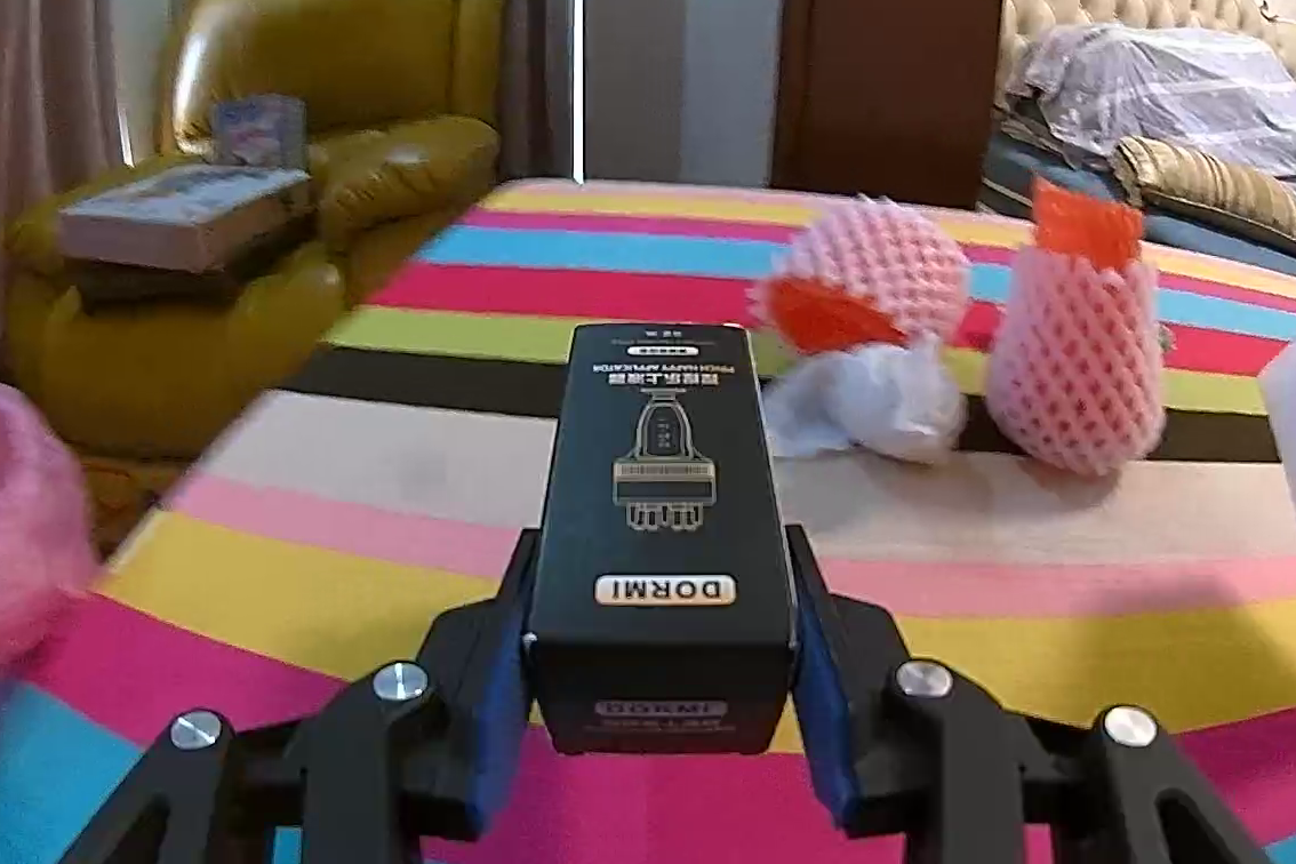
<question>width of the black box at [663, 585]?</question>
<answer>The black box at [663, 585]: about 1.5 inches.</answer>
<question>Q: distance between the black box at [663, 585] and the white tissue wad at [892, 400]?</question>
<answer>Just about 5.8 inches.</answer>
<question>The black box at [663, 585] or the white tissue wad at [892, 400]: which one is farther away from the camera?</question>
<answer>That would be the white tissue wad.</answer>
